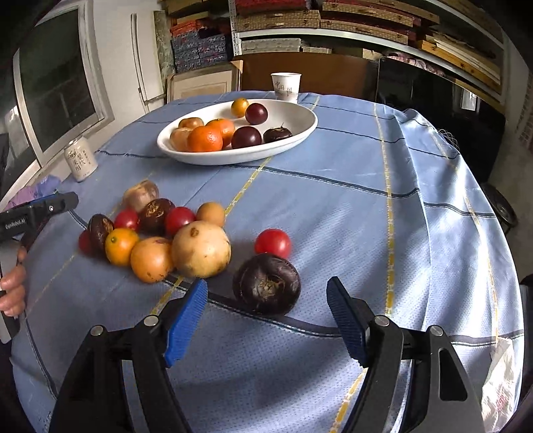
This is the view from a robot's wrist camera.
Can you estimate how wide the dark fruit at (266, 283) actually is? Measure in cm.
4.1

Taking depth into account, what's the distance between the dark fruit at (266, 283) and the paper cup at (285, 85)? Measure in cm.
46.0

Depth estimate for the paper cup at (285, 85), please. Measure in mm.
397

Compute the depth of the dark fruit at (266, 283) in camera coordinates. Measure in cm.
12.2

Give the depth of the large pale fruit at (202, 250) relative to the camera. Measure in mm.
134

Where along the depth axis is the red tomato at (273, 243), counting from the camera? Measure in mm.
146

